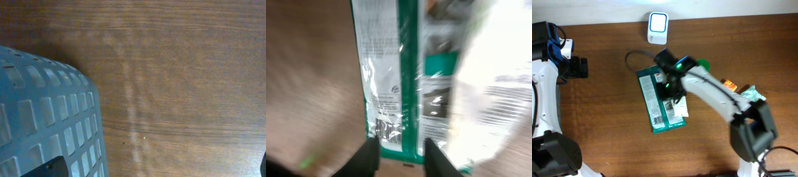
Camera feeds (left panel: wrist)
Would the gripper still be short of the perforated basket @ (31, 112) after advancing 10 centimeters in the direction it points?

no

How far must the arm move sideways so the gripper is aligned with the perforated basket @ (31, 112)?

Looks like 10.0 centimeters left.

